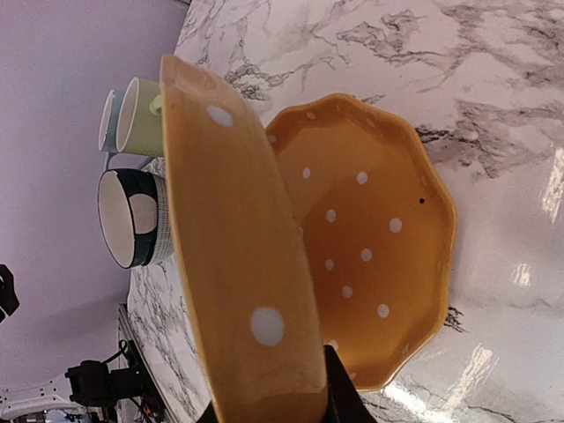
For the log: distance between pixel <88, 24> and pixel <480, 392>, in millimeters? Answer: Somewhere around 717 millimeters.
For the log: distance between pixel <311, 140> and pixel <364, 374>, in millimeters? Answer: Somewhere around 150 millimeters.
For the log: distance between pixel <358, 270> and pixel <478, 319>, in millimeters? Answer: Somewhere around 77 millimeters.
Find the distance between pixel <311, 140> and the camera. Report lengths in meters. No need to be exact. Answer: About 0.20 meters from the camera.
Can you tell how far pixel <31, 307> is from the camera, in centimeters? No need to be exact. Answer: It's about 51 centimeters away.
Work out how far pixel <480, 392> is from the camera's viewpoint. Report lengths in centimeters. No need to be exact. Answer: Close to 12 centimeters.
